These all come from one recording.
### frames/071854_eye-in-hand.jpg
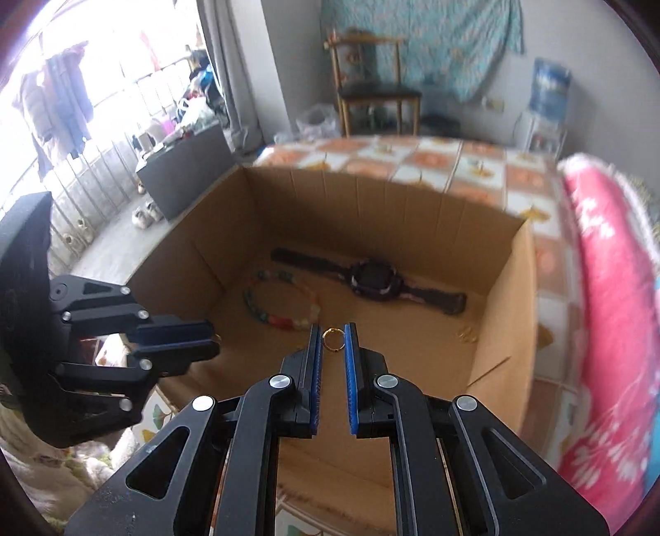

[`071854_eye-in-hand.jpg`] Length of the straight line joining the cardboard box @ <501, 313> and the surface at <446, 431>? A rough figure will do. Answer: 14 cm
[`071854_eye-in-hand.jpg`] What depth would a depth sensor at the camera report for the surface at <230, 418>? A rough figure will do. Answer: 7 cm
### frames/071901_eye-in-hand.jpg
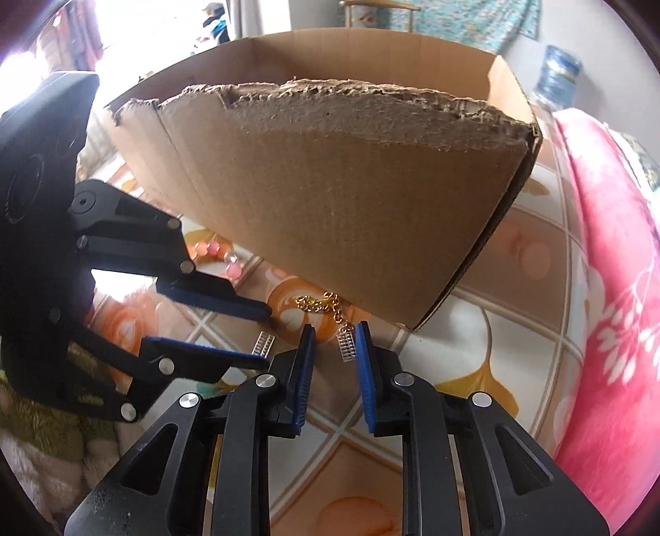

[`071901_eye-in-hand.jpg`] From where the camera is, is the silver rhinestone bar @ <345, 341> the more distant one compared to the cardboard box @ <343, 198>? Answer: yes
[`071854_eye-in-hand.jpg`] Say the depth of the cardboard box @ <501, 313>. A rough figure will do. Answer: 17 cm
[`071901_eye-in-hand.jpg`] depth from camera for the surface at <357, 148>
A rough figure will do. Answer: 5 cm
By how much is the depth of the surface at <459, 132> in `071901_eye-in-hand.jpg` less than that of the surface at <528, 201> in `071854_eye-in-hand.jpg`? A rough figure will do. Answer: 28 cm
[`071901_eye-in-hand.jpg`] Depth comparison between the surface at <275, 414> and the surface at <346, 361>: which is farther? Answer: the surface at <346, 361>
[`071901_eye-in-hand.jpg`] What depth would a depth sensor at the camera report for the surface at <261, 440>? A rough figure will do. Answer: 6 cm
